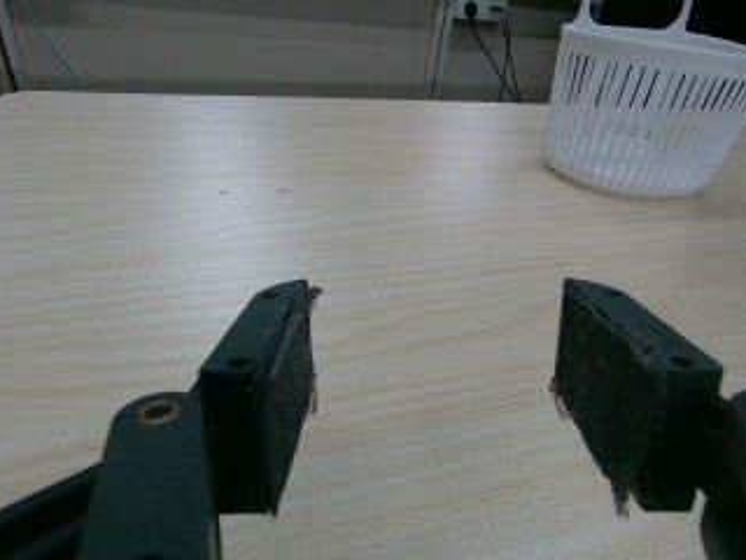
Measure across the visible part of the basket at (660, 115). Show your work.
Physical size ≈ 13.5 cm
Edge pixels: (558, 46), (728, 150)
Apparent size = sqrt((728 - 558)^2 + (150 - 46)^2) = 199 px
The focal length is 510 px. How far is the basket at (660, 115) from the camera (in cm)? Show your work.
Distance from the camera = focal length * physical size / apparent size = 510 * 13.5 / 199 = 34.6 cm
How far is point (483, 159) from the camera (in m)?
0.389
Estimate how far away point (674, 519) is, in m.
0.148
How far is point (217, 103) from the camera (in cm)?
42.8
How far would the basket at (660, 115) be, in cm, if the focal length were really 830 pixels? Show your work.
Distance from the camera = focal length * physical size / apparent size = 830 * 13.5 / 199 = 56.3 cm
